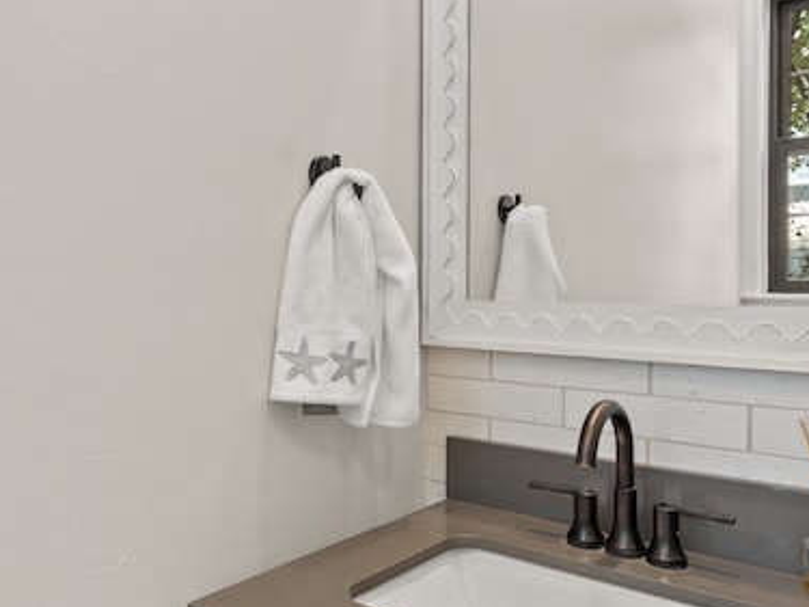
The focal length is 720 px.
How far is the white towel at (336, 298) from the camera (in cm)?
102.1
